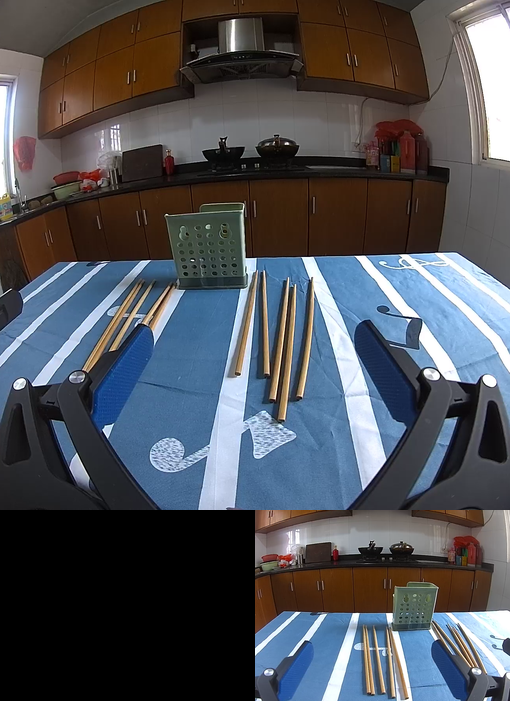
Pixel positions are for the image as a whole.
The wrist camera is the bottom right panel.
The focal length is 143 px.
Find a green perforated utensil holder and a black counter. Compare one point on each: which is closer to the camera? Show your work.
Green perforated utensil holder: at (414, 607), depth ≈ 41.4 cm
Black counter: at (374, 563), depth ≈ 150.9 cm
Depths: 41.4 < 150.9
Closer: green perforated utensil holder
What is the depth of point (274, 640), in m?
0.353
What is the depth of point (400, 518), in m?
1.810
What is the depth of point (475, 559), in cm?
161.7
